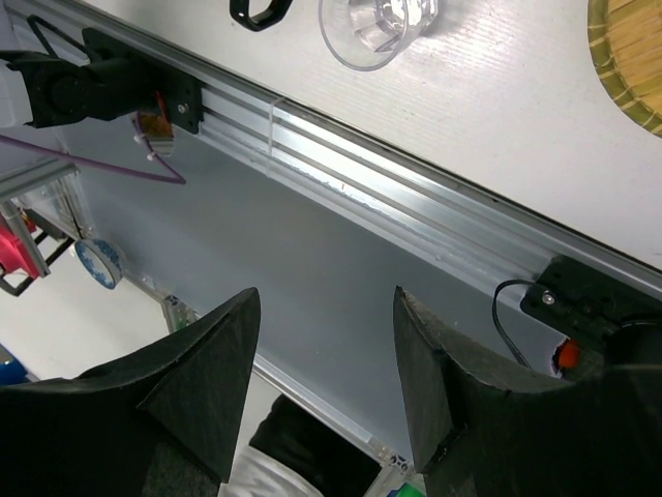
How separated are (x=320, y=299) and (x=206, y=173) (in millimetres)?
231

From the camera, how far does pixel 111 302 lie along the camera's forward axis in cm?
230.6

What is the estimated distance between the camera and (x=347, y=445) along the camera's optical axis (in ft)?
3.089

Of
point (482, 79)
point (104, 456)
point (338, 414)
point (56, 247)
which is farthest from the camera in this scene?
point (56, 247)

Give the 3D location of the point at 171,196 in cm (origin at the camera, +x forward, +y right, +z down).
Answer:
(63.0, -26.1, -7.8)

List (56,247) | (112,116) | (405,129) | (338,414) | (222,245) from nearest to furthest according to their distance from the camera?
(405,129), (112,116), (222,245), (338,414), (56,247)

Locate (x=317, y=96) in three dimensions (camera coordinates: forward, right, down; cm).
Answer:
(38.6, -2.1, -14.2)

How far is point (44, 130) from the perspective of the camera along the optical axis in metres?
0.725

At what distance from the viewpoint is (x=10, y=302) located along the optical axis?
7.397 ft

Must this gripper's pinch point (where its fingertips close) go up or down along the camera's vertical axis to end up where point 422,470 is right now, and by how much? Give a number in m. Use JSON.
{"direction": "down", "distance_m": 0.035}

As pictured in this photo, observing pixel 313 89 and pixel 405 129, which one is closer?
pixel 405 129

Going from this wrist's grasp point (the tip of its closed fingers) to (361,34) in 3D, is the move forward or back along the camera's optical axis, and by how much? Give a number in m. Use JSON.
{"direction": "forward", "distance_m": 0.156}

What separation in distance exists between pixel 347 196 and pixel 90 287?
2.416m

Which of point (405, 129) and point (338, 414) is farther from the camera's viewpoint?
point (338, 414)

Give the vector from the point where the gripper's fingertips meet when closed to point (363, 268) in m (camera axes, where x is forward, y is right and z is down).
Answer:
(0.328, 0.034, 0.007)

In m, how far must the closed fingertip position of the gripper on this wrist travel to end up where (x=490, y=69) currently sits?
0.234

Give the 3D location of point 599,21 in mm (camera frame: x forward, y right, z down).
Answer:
(228, 148, -128)

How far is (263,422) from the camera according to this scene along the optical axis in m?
0.974

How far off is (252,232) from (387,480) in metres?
0.504

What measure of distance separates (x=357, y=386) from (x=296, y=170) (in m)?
0.358

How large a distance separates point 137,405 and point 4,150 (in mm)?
847

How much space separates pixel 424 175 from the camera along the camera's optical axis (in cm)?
36.8

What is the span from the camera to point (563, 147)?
0.293m

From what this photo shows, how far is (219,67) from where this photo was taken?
0.444 meters

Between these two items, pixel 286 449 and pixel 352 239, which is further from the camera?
pixel 286 449

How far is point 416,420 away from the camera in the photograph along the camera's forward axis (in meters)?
0.102

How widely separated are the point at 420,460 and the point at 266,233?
0.470 m
